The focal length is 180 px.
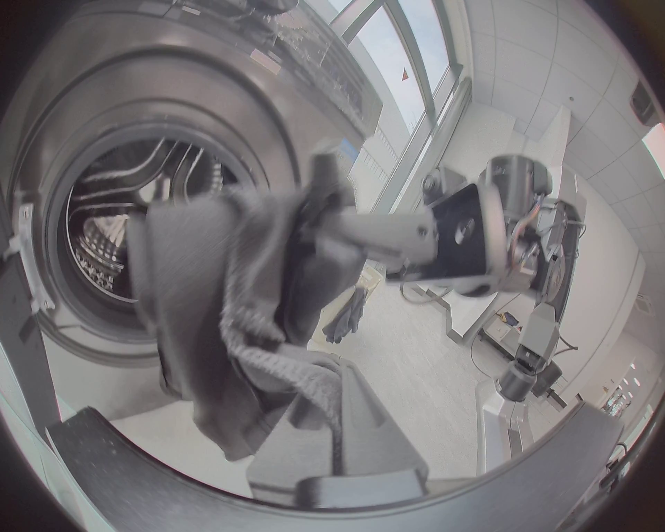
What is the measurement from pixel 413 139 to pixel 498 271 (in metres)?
2.211

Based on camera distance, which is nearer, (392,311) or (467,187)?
(467,187)

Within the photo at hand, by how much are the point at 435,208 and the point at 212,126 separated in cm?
23.1

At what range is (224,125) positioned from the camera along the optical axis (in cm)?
15.0

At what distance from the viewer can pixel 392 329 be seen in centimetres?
121.8

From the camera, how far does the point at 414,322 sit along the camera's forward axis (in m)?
1.490

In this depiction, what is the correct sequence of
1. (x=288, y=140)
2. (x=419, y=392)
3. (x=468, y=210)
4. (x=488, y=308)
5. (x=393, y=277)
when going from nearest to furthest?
(x=468, y=210) → (x=393, y=277) → (x=288, y=140) → (x=419, y=392) → (x=488, y=308)

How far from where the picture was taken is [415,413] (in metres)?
0.638

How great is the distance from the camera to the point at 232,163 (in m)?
0.184

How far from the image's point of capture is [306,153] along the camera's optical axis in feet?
0.811

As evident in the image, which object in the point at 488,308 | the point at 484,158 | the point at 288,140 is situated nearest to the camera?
the point at 288,140

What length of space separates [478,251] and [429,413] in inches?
40.07

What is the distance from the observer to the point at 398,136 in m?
1.465

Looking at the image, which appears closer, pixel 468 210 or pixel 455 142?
pixel 468 210

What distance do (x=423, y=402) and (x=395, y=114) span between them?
2070 mm

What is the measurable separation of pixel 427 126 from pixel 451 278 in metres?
2.378

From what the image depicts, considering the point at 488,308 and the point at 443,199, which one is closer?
the point at 443,199

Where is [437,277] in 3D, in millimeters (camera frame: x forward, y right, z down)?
(96, 62, 7)

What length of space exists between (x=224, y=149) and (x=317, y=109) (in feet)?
0.463

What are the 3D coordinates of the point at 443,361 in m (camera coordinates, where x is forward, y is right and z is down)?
(1.116, 0.837, 0.719)

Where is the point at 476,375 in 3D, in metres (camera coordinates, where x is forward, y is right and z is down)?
(1.108, 1.219, 0.926)

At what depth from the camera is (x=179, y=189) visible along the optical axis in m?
0.339

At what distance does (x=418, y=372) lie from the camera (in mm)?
910
